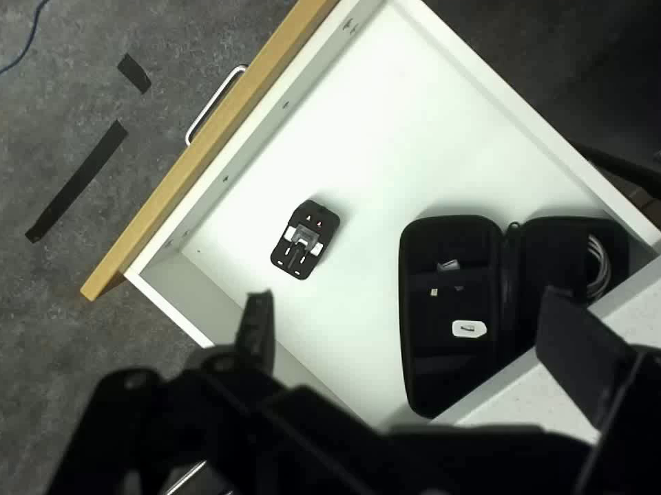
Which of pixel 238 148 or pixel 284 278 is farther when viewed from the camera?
pixel 284 278

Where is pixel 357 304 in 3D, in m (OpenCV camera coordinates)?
(0.031, 0.067, 0.590)

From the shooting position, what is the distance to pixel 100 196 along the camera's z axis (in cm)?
144.8

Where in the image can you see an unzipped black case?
(450, 276)

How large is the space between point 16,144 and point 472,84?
1436 millimetres

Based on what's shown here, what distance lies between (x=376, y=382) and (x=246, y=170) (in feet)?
0.973

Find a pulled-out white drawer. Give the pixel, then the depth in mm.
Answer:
(415, 137), 527 mm

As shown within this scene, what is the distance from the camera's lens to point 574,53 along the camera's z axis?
112.9 cm

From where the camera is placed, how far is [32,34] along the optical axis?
1.348 metres

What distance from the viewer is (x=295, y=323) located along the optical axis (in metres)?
0.612

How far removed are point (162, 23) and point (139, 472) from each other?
1.401 meters

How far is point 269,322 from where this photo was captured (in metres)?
0.140

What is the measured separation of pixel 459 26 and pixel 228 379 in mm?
1217

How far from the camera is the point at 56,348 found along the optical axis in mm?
1613

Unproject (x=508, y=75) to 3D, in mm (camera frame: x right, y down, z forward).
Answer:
(403, -390, 1168)

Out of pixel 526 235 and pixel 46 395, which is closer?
pixel 526 235

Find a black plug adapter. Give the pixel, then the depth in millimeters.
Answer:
(306, 240), 543 millimeters

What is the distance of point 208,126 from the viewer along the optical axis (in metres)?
0.445

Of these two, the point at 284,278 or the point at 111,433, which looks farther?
the point at 284,278

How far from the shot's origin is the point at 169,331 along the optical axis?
1515mm
